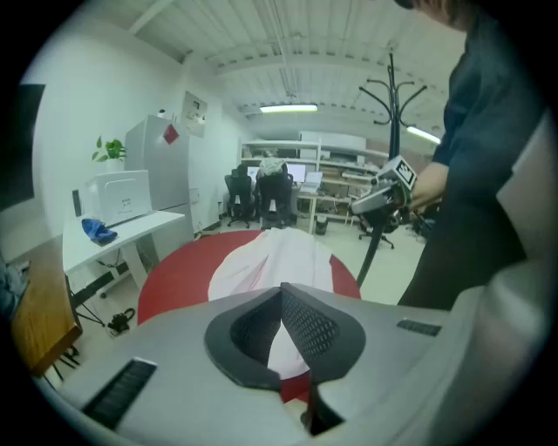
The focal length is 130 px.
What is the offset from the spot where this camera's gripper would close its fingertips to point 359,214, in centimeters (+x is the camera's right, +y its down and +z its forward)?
(15.1, -6.5, 13.1)

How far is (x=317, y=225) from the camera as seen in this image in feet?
7.49

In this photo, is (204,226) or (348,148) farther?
(348,148)

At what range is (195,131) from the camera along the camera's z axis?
4.730ft

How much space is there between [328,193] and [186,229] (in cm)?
291.2

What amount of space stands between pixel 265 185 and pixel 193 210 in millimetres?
1129

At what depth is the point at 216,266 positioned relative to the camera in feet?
1.23

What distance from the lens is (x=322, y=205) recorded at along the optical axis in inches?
125.79

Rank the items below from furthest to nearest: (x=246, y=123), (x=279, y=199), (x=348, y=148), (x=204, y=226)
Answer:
(x=246, y=123)
(x=348, y=148)
(x=204, y=226)
(x=279, y=199)

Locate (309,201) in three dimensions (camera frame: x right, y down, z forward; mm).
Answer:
(648, -438, 2937)

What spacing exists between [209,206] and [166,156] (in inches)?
49.71

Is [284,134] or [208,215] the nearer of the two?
[208,215]

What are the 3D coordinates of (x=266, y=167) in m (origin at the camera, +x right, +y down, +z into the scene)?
(-0.164, -0.608, 1.429)

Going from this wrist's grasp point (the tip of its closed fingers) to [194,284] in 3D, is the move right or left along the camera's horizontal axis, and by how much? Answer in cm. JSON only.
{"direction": "left", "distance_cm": 23.8}

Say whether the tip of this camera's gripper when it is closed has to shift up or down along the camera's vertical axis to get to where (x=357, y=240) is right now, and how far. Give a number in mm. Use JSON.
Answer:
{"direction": "down", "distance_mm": 322}

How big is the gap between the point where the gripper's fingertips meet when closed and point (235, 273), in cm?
27.8

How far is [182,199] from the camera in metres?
1.18

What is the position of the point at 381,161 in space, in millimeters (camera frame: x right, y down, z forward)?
(2645, -1559, 2772)

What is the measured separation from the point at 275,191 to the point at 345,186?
2130 mm

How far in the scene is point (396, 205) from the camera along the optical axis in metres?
0.21

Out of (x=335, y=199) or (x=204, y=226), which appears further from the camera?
(x=335, y=199)

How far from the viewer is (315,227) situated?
255.7 cm

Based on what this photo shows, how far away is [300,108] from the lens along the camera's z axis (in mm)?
2076

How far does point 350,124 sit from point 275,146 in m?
2.03

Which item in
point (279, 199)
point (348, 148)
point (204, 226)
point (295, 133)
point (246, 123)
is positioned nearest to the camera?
point (279, 199)

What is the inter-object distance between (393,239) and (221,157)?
3888 mm

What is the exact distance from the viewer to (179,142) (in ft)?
3.19
